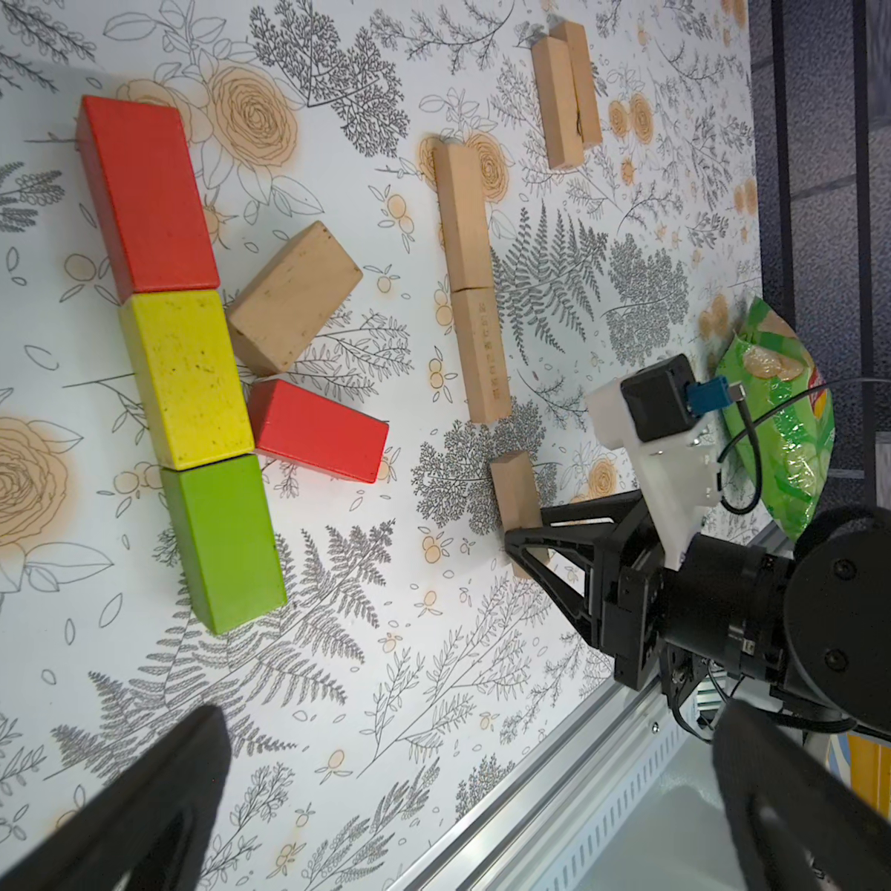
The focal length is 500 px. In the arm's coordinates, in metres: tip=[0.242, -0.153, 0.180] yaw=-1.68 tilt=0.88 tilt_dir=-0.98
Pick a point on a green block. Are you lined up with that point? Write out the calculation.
Green block: at (216, 499)
Going straight down, the gripper lands at: (231, 596)
Offset right in the picture ≈ -0.007 m
Offset up in the picture ≈ 0.035 m
Picture right, in the arm's axes = (cos(yaw), sin(yaw)) = (cos(-1.68), sin(-1.68)) = (-0.109, -0.994)
Picture up, in the arm's axes = (-sin(yaw), cos(yaw)) = (0.994, -0.109)
Move = offset right × picture right + offset up × picture up = -0.007 × (-0.109, -0.994) + 0.035 × (0.994, -0.109) = (0.036, 0.003) m
Goal = tip + move = (0.242, -0.153) + (0.036, 0.003) = (0.278, -0.150) m
Distance to move = √(0.036² + 0.003²) = 0.036 m
Lined up (within 0.02 m)? 0.036 ≥ 0.02, so no
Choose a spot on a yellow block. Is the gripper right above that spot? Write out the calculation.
Yellow block: at (177, 332)
Going straight down, the gripper lands at: (231, 596)
Offset right in the picture ≈ -0.022 m
Offset up in the picture ≈ 0.092 m
Picture right, in the arm's axes = (cos(yaw), sin(yaw)) = (cos(-1.68), sin(-1.68)) = (-0.109, -0.994)
Picture up, in the arm's axes = (-sin(yaw), cos(yaw)) = (0.994, -0.109)
Move = offset right × picture right + offset up × picture up = -0.022 × (-0.109, -0.994) + 0.092 × (0.994, -0.109) = (0.094, 0.012) m
Goal = tip + move = (0.242, -0.153) + (0.094, 0.012) = (0.336, -0.141) m
Distance to move = √(0.094² + 0.012²) = 0.095 m
Lined up (within 0.02 m)? 0.095 ≥ 0.02, so no
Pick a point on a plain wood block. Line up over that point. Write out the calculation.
Plain wood block: at (310, 276)
Going straight down, the gripper lands at: (231, 596)
Offset right in the picture ≈ 0.028 m
Offset up in the picture ≈ 0.123 m
Picture right, in the arm's axes = (cos(yaw), sin(yaw)) = (cos(-1.68), sin(-1.68)) = (-0.109, -0.994)
Picture up, in the arm's axes = (-sin(yaw), cos(yaw)) = (0.994, -0.109)
Move = offset right × picture right + offset up × picture up = 0.028 × (-0.109, -0.994) + 0.123 × (0.994, -0.109) = (0.119, -0.041) m
Goal = tip + move = (0.242, -0.153) + (0.119, -0.041) = (0.361, -0.194) m
Distance to move = √(0.119² + (-0.041)²) = 0.126 m
Lined up to begin with (within 0.02 m)? 0.126 ≥ 0.02, so no
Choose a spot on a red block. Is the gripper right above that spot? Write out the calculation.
Red block: at (132, 140)
Going straight down, the gripper lands at: (231, 596)
Offset right in the picture ≈ -0.038 m
Offset up in the picture ≈ 0.151 m
Picture right, in the arm's axes = (cos(yaw), sin(yaw)) = (cos(-1.68), sin(-1.68)) = (-0.109, -0.994)
Picture up, in the arm's axes = (-sin(yaw), cos(yaw)) = (0.994, -0.109)
Move = offset right × picture right + offset up × picture up = -0.038 × (-0.109, -0.994) + 0.151 × (0.994, -0.109) = (0.154, 0.021) m
Goal = tip + move = (0.242, -0.153) + (0.154, 0.021) = (0.396, -0.132) m
Distance to move = √(0.154² + 0.021²) = 0.155 m
Lined up (within 0.02 m)? 0.155 ≥ 0.02, so no
